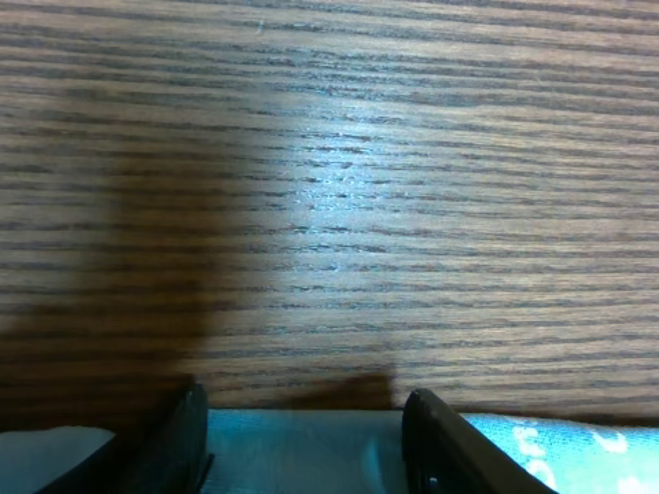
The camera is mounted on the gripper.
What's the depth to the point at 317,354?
103 millimetres

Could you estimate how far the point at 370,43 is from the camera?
98 millimetres

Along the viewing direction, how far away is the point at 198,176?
93 millimetres

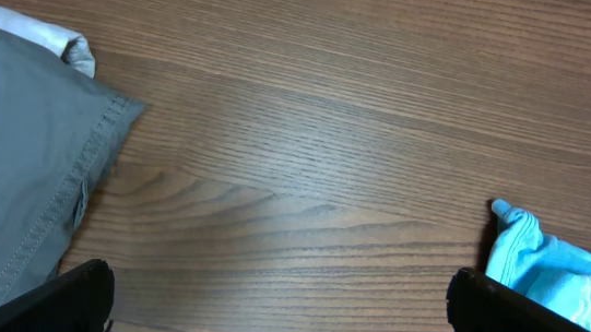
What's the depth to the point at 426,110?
333 millimetres

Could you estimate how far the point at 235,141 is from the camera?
299 millimetres

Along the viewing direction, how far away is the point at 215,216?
294 millimetres

